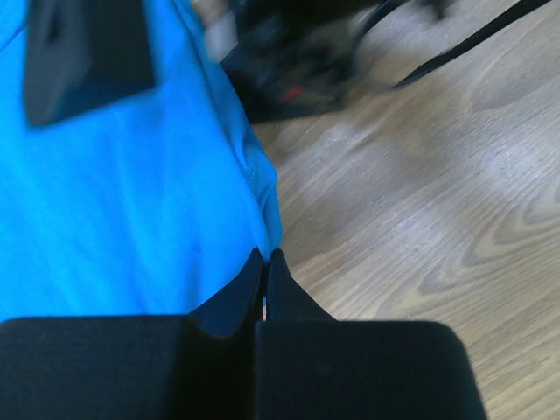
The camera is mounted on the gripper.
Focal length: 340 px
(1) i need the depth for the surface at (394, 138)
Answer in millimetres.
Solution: 191 mm
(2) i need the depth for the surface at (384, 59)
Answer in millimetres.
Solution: 187 mm
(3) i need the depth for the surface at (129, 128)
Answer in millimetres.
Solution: 181 mm
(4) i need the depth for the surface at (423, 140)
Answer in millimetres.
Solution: 189 mm
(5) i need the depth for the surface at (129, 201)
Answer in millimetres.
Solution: 188 mm
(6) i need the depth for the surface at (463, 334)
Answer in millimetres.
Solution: 199 mm
